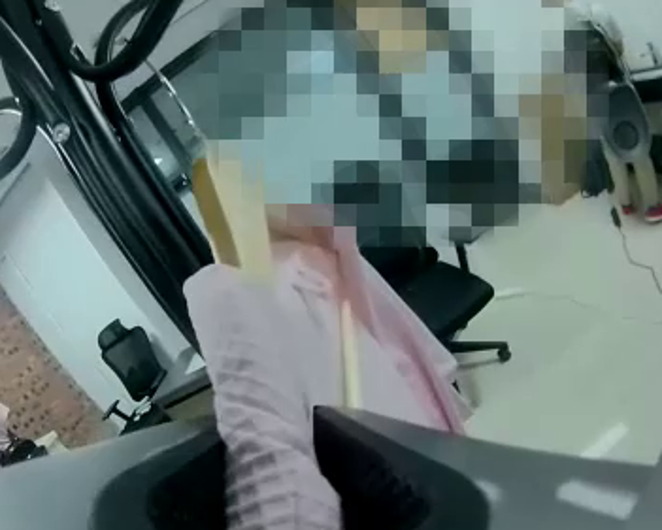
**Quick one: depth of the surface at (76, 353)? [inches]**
81.4 inches

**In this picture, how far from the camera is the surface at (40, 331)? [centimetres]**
194.9 centimetres

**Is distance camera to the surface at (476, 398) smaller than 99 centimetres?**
no

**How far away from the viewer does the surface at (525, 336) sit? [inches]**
55.0 inches

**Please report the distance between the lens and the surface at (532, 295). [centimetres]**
160.7 centimetres

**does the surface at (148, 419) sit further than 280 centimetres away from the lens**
no

